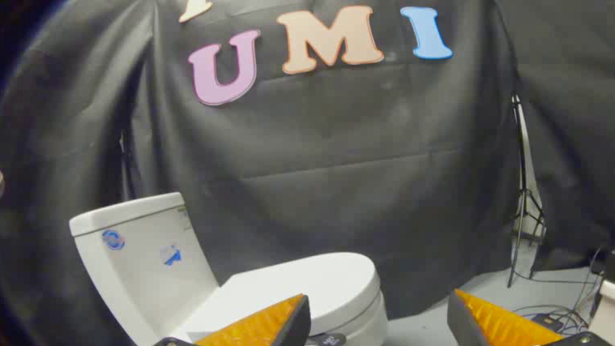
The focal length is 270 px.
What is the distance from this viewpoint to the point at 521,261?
36.19 inches

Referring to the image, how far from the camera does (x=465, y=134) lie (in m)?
0.815

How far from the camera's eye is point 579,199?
63.7 cm

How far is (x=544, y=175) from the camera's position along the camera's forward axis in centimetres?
78.3

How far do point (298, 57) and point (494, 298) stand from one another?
1.311m

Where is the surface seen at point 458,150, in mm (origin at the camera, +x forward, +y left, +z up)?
(820, -519, 103)

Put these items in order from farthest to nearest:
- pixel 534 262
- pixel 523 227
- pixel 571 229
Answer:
pixel 523 227
pixel 534 262
pixel 571 229

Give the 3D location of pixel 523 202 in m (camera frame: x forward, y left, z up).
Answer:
(0.884, -0.940, -0.135)

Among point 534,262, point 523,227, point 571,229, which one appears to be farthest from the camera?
point 523,227

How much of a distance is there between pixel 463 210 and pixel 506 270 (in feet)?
1.730

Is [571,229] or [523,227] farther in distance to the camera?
[523,227]

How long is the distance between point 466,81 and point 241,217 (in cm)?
100.6

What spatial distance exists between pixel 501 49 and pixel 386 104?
65.7 centimetres

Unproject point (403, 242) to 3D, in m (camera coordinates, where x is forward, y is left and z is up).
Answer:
(0.857, -0.332, -0.281)

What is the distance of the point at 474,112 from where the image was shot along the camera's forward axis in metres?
0.810

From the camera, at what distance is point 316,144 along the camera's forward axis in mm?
901

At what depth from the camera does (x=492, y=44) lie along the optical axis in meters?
0.819

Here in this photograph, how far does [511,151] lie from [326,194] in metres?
0.780

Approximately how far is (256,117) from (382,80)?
0.466 m

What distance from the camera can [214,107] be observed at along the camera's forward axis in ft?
3.083

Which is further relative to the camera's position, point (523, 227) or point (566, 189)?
point (523, 227)

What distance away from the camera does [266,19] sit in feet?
2.966
